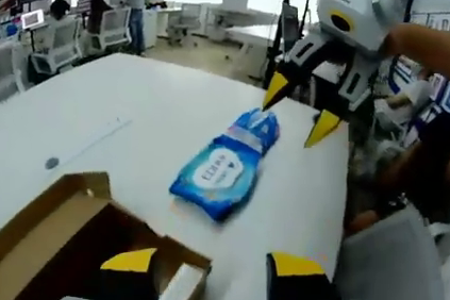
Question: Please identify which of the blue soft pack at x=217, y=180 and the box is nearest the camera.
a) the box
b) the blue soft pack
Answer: a

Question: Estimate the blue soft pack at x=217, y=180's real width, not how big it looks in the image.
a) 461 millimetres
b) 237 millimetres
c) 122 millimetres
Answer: c

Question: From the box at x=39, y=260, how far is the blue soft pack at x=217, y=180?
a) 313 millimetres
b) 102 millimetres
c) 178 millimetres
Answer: a

